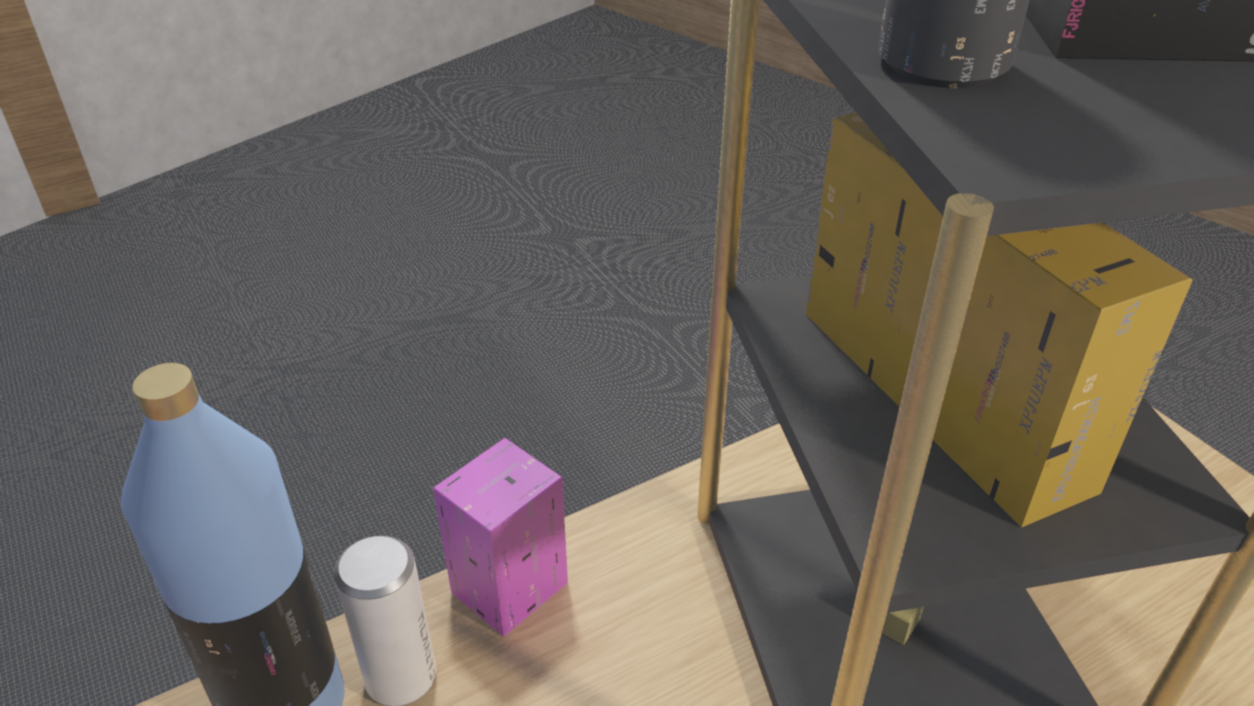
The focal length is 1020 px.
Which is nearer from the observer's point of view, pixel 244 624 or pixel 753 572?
pixel 244 624

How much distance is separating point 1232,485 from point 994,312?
54.6cm

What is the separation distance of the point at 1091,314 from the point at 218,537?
47.3 centimetres

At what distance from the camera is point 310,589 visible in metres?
0.674

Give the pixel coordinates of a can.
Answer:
(386, 619)

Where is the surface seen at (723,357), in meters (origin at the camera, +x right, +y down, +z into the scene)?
(0.072, 0.003, 0.767)

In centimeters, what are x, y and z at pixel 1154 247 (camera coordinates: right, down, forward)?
(144.7, -28.9, 280.9)

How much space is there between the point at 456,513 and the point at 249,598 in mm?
166

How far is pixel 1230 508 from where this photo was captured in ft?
1.870

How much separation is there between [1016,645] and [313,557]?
59.42 inches

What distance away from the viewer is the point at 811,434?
615 mm

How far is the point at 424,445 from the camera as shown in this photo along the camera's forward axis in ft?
7.250

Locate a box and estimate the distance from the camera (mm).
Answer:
(1022,338), 517 mm

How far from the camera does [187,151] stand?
10.349ft

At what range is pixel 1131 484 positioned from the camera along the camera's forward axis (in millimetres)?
584

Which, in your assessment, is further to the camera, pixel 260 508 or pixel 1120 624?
pixel 1120 624

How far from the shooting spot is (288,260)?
108.58 inches

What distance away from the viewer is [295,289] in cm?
265.3

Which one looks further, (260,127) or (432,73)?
(432,73)
